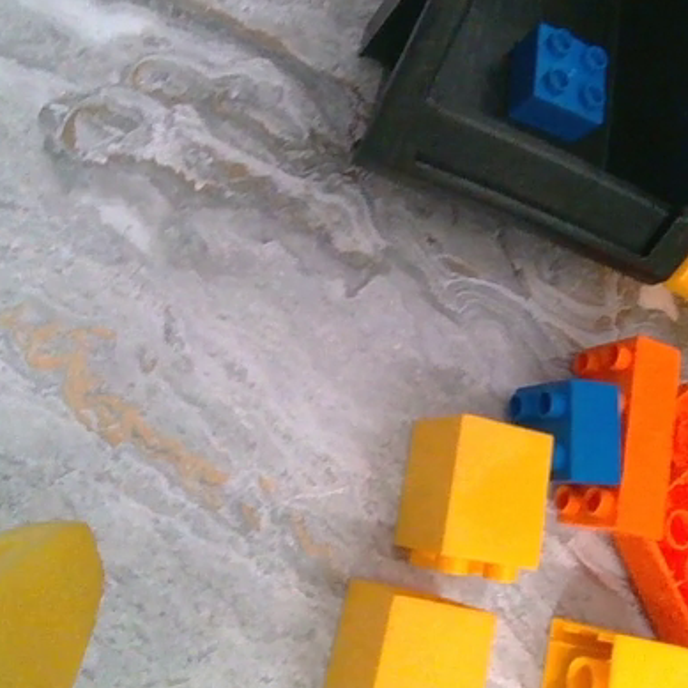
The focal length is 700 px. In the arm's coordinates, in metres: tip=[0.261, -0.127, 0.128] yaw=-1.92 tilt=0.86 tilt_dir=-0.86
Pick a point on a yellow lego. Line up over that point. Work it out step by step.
Yellow lego: at (474, 487)
Where the gripper would land: (239, 532)
Error right in the picture ≈ 0.056 m
Error up in the picture ≈ 0.012 m
Picture right, in the arm's axes = (cos(yaw), sin(yaw)) = (cos(-1.92), sin(-1.92)) = (-0.342, -0.940)
Picture up, in the arm's axes = (-sin(yaw), cos(yaw)) = (0.940, -0.342)
Move = error right · picture right + error up · picture up = 0.056 · (-0.342, -0.940) + 0.012 · (0.940, -0.342) = (-0.008, -0.057) m
Target = tip + move = (0.261, -0.127) + (-0.008, -0.057) = (0.253, -0.184) m
Length of the move = √((-0.008)² + (-0.057)²) = 0.058 m
Lined up before the move (within 0.02 m)? 0.058 ≥ 0.02, so no
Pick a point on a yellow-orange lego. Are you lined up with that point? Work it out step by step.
Yellow-orange lego: at (605, 676)
Where the gripper would land: (239, 532)
Error right in the picture ≈ 0.107 m
Error up in the picture ≈ -0.043 m
Picture right, in the arm's axes = (cos(yaw), sin(yaw)) = (cos(-1.92), sin(-1.92)) = (-0.342, -0.940)
Picture up, in the arm's axes = (-sin(yaw), cos(yaw)) = (0.940, -0.342)
Move = error right · picture right + error up · picture up = 0.107 · (-0.342, -0.940) + (-0.043) · (0.940, -0.342) = (-0.077, -0.086) m
Target = tip + move = (0.261, -0.127) + (-0.077, -0.086) = (0.184, -0.213) m
Length of the move = √((-0.077)² + (-0.086)²) = 0.115 m
Lined up (within 0.02 m)? 0.115 ≥ 0.02, so no
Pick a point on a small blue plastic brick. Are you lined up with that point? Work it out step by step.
Small blue plastic brick: at (558, 71)
Where the gripper would land: (239, 532)
Error right in the picture ≈ 0.095 m
Error up in the picture ≈ 0.157 m
Picture right, in the arm's axes = (cos(yaw), sin(yaw)) = (cos(-1.92), sin(-1.92)) = (-0.342, -0.940)
Picture up, in the arm's axes = (-sin(yaw), cos(yaw)) = (0.940, -0.342)
Move = error right · picture right + error up · picture up = 0.095 · (-0.342, -0.940) + 0.157 · (0.940, -0.342) = (0.115, -0.143) m
Target = tip + move = (0.261, -0.127) + (0.115, -0.143) = (0.376, -0.270) m
Length of the move = √(0.115² + (-0.143)²) = 0.184 m
Lined up (within 0.02 m)? 0.184 ≥ 0.02, so no
